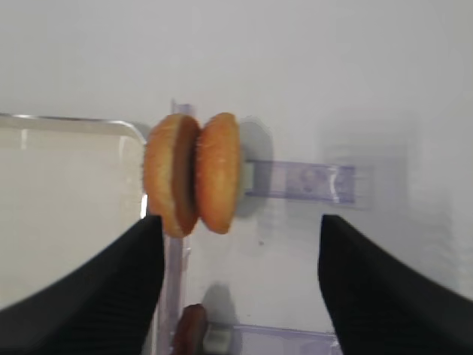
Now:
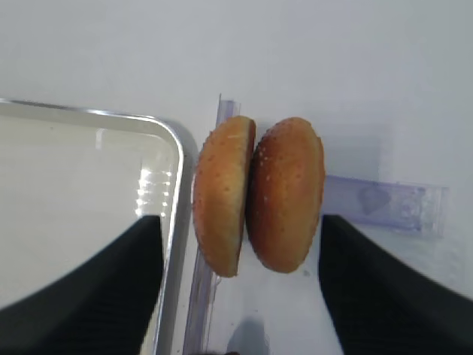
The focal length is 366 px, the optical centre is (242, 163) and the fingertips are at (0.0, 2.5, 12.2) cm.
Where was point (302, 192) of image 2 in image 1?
[222, 167]
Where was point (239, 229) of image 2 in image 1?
[172, 195]
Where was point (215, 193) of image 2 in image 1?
[151, 169]
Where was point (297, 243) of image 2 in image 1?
[223, 206]
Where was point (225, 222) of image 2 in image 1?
[161, 190]
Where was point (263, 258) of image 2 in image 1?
[204, 221]
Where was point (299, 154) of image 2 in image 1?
[220, 139]
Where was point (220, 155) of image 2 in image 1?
[155, 141]
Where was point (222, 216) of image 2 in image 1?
[157, 185]
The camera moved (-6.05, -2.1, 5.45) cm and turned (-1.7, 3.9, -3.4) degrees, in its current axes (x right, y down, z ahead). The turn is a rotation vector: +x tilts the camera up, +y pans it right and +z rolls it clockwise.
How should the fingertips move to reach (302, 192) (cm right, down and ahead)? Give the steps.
In image 1: (222, 167)
Lens distortion: small
Corrected for the turn = (222, 167) rotated by (1.7, -3.9, 3.4) degrees = (197, 154)
Disparity in x = 197 - 302 = -105 px
Pixels from centre = 197 - 242 = -45 px
Depth = (focal length * move right - pixels from centre * move ahead) / disparity = (366 * (-6.05) - (-45) * 5.45) / (-105) = (-2214.3 - (-245.25)) / (-105) = -1969.05 / (-105) = 18.8 cm
Right of the camera = (x - centre x) * depth / focal length = (302 - 242) * 18.8 / 366 = 3.1 cm
Down from the camera = (y - centre y) * depth / focal length = (192 - 163) * 18.8 / 366 = 1.5 cm
Offset = (right, down, depth) - fingertips = (3.1, 1.5, 18.8) - (0.0, 2.5, 12.2) = (3.1, -1.0, 6.6) cm
Between the fingers? no
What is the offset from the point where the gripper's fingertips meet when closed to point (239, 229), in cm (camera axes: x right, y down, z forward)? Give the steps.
In image 1: (172, 195)
Lens distortion: small
Corrected for the turn = (172, 195) rotated by (1.7, -3.9, 3.4) degrees = (144, 179)
Disparity in x = 144 - 239 = -95 px
Pixels from centre = 144 - 242 = -98 px
Depth = (focal length * move right - pixels from centre * move ahead) / disparity = (366 * (-6.05) - (-98) * 5.45) / (-95) = (-2214.3 - (-534.1)) / (-95) = -1680.2 / (-95) = 17.7 cm
Right of the camera = (x - centre x) * depth / focal length = (239 - 242) * 17.7 / 366 = -0.1 cm
Down from the camera = (y - centre y) * depth / focal length = (229 - 163) * 17.7 / 366 = 3.2 cm
Offset = (right, down, depth) - fingertips = (-0.1, 3.2, 17.7) - (0.0, 2.5, 12.2) = (-0.1, 0.7, 5.5) cm
Between the fingers? no
